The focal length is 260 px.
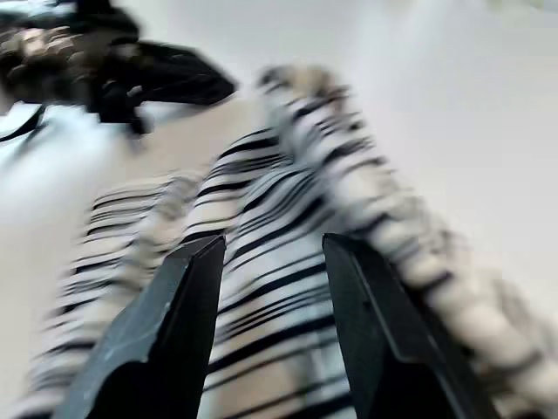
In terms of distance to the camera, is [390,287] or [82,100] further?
[82,100]

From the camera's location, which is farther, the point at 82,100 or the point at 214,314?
the point at 82,100

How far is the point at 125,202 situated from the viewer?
6.56 inches

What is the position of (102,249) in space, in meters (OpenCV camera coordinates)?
(-0.095, 0.014, 0.143)

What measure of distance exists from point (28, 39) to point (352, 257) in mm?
262

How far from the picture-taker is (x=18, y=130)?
22.4 cm

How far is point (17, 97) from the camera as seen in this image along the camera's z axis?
192 mm

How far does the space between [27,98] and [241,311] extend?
23.3cm

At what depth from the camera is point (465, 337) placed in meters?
0.07

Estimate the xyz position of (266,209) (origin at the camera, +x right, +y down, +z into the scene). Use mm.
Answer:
(-6, -7, 134)

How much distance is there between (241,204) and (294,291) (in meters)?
0.06

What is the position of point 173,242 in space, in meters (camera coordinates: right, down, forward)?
(-0.054, 0.010, 0.136)

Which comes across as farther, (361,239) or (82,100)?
(82,100)

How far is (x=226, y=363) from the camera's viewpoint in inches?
3.74

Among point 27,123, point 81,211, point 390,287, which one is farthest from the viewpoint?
point 27,123

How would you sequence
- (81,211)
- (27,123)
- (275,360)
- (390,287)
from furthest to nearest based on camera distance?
1. (27,123)
2. (81,211)
3. (275,360)
4. (390,287)

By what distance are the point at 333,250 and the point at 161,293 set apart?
0.160 ft

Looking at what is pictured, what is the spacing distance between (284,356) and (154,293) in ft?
0.18

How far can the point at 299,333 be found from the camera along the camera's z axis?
0.10 m

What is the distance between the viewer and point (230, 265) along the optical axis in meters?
0.12

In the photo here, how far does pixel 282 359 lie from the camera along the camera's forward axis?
0.09m

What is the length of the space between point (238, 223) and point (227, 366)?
6.4cm

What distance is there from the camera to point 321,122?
0.324 ft
